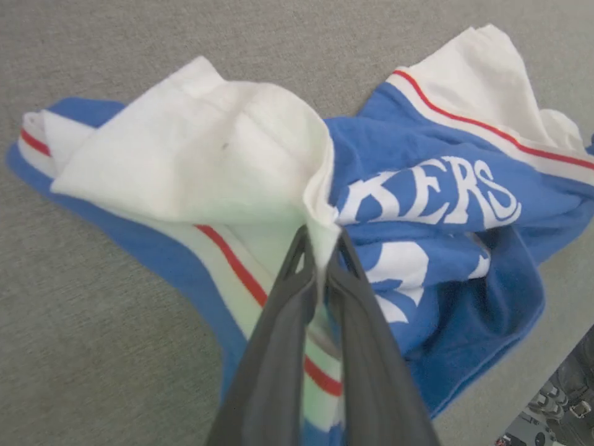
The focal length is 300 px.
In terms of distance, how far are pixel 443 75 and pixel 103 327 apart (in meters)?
0.260

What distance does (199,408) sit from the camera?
0.145m

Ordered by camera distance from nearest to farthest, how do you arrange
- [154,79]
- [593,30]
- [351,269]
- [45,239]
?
1. [351,269]
2. [45,239]
3. [154,79]
4. [593,30]

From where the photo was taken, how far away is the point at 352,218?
0.108 m

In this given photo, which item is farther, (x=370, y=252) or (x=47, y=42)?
(x=47, y=42)

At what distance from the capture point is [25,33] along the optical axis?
0.467 feet

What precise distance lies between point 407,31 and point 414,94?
57 mm

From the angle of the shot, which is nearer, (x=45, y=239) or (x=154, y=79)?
(x=45, y=239)

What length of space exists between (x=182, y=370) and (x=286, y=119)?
123mm

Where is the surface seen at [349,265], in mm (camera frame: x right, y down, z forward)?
(16, 12, 89)

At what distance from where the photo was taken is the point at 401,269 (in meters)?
0.120

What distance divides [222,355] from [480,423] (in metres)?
0.176

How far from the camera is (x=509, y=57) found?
224mm

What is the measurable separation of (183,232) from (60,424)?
3.75 inches

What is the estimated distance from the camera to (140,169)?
12.1 centimetres

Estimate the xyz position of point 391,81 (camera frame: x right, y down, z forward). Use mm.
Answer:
(63, -94, 192)

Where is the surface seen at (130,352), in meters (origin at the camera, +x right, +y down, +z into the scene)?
(-0.075, 0.058, 0.138)

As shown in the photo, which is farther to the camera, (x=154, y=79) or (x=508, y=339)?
(x=154, y=79)

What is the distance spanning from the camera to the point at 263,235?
0.396 feet

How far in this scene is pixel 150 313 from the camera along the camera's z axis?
142 mm

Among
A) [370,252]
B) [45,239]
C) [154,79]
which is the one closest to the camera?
[370,252]

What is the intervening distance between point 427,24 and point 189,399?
289 millimetres

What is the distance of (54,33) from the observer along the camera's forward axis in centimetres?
14.6
